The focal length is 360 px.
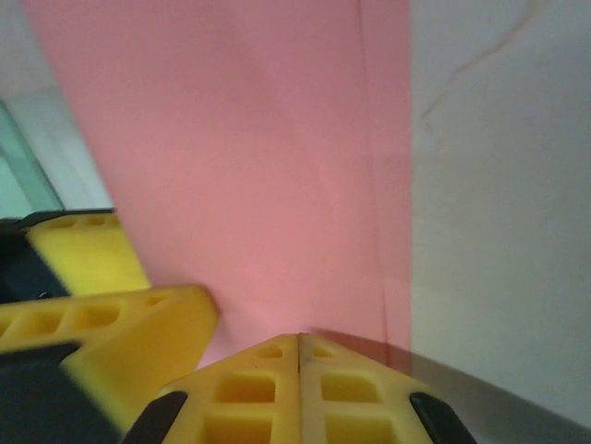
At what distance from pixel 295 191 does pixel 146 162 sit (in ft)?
0.155

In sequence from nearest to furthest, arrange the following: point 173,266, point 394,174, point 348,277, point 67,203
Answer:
point 394,174 → point 348,277 → point 173,266 → point 67,203

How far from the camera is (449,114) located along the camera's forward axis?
0.173 ft

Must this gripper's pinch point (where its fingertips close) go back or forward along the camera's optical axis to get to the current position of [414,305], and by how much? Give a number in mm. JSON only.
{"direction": "back", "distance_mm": 19}

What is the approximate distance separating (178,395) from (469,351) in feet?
0.180

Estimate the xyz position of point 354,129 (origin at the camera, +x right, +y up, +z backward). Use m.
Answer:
(0.011, 0.017, -0.066)

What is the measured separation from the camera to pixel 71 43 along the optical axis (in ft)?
0.310

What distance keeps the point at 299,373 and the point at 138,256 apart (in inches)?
3.32

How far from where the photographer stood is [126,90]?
0.092m

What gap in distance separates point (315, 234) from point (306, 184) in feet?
0.040

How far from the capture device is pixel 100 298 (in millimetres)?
99

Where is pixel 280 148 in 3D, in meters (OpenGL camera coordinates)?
(-0.003, 0.016, -0.078)

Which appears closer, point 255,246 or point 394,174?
point 394,174

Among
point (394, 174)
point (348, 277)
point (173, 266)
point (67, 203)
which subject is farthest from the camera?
point (67, 203)

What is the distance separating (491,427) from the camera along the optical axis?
7.4 cm

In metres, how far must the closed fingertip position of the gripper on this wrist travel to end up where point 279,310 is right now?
0.014

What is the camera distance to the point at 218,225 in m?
0.098

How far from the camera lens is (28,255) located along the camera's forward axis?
5.43 inches

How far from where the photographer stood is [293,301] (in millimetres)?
99

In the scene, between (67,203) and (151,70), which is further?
(67,203)

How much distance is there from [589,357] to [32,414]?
10.5 cm

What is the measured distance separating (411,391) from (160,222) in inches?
3.27

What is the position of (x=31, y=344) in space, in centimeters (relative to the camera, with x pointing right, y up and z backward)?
(-5.9, -2.7, -8.1)

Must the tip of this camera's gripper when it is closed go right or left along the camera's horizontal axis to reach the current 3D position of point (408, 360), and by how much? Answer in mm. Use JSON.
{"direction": "right", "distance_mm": 26}

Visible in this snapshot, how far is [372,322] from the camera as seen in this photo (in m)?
0.087

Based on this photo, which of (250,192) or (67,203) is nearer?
(250,192)

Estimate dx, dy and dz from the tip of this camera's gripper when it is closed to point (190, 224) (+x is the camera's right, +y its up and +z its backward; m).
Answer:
(-0.031, 0.033, -0.010)
